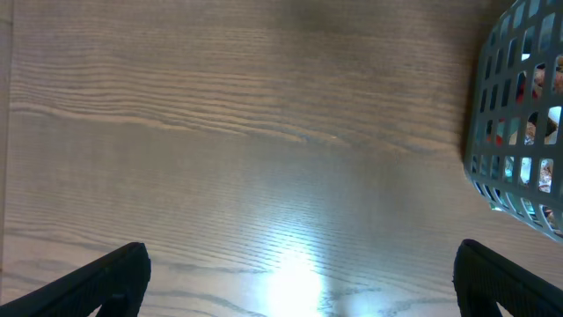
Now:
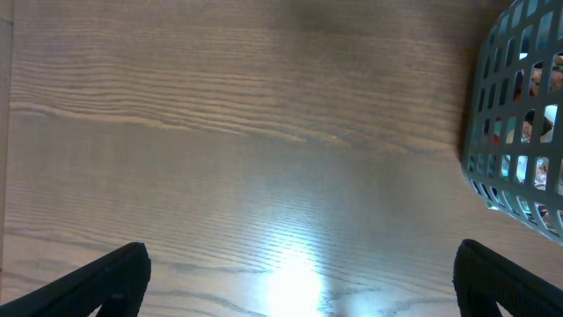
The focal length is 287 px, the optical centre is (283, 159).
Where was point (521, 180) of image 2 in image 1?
[525, 180]
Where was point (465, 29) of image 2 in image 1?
[465, 29]
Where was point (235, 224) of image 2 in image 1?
[235, 224]
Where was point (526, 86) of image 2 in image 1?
[529, 88]
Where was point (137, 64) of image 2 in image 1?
[137, 64]
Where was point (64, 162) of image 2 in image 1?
[64, 162]
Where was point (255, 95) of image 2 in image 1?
[255, 95]
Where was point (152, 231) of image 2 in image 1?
[152, 231]
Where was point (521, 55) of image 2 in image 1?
[523, 56]
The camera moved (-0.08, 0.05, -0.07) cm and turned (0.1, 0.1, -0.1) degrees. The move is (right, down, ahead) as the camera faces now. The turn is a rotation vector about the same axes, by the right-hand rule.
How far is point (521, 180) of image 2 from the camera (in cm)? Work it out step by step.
Same point in image 1: (525, 180)
Lens distortion: small
Corrected for the turn = (525, 180) rotated by (-0.1, -0.1, 0.1) degrees = (524, 181)
Disparity in x = 524 - 521 = 3 px, too small to triangulate
Depth ≈ 22.0 cm
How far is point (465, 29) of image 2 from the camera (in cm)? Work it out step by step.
Same point in image 1: (465, 29)
Lens distortion: small
Corrected for the turn = (465, 29) rotated by (-0.1, -0.1, 0.1) degrees = (464, 30)
Disparity in x = 464 - 465 = -1 px, too small to triangulate
Depth ≈ 35.0 cm
